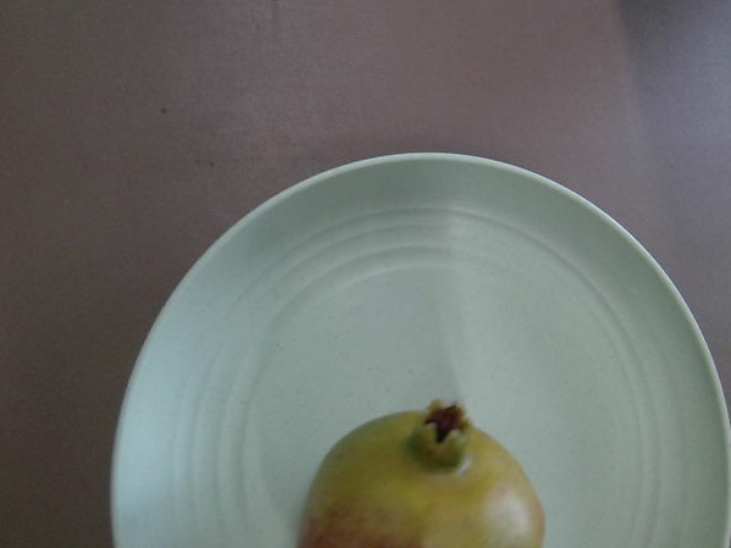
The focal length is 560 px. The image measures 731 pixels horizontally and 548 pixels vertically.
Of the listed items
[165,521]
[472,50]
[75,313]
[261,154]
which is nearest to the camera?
[165,521]

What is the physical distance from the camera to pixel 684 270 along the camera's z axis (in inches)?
10.23

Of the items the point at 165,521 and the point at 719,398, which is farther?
the point at 719,398

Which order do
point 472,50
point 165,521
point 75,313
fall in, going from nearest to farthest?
point 165,521, point 75,313, point 472,50

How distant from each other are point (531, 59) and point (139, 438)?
0.751 feet

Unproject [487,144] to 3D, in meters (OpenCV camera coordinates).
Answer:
(0.055, -0.058, 0.251)

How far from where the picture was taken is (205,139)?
0.751 feet

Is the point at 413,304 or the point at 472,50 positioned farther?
the point at 472,50

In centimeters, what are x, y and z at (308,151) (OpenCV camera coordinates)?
(-2.4, -5.1, 23.6)

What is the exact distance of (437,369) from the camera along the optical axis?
0.740ft

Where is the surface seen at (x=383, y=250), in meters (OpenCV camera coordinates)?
(0.007, -0.009, 0.227)

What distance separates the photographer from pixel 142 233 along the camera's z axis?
21.9 centimetres

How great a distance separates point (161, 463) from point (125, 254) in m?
0.079

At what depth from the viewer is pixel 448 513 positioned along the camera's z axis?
0.581ft

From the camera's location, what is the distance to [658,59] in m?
0.275

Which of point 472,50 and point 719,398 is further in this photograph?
point 472,50

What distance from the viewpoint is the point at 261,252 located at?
20.5 centimetres

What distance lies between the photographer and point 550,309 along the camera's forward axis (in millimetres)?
234

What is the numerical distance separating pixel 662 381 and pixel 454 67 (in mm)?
161

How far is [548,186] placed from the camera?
22.1 cm

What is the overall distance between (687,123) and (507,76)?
9.5 centimetres

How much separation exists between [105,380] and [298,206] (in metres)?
0.095

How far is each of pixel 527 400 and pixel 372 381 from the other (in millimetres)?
65
